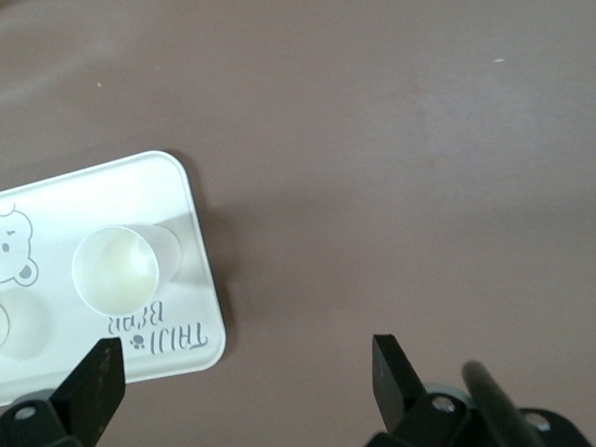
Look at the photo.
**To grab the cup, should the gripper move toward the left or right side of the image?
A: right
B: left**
B

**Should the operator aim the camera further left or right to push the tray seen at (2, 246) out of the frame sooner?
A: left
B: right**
B

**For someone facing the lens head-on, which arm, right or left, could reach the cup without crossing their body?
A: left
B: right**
B

